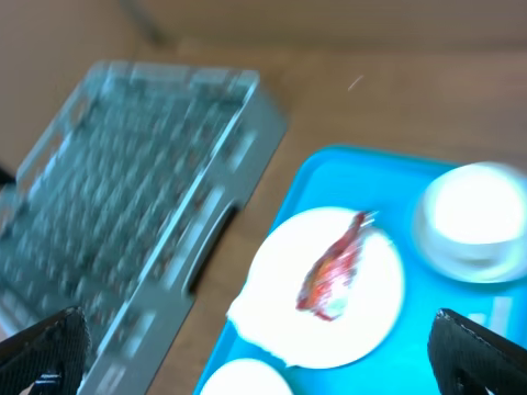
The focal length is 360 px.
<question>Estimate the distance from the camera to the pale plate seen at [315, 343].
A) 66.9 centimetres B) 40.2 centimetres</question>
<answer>B) 40.2 centimetres</answer>
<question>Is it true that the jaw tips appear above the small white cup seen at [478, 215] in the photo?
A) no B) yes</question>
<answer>A) no</answer>
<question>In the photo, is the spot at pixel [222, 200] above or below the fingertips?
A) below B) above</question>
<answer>B) above</answer>
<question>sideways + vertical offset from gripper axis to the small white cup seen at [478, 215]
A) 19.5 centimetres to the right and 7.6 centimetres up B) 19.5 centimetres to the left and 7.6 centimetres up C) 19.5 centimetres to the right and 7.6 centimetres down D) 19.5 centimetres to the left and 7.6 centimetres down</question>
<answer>C) 19.5 centimetres to the right and 7.6 centimetres down</answer>
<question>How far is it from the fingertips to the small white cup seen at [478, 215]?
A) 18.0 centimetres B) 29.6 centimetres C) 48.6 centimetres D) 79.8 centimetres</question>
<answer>B) 29.6 centimetres</answer>
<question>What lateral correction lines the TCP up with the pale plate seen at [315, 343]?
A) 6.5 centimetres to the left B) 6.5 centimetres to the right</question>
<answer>B) 6.5 centimetres to the right</answer>
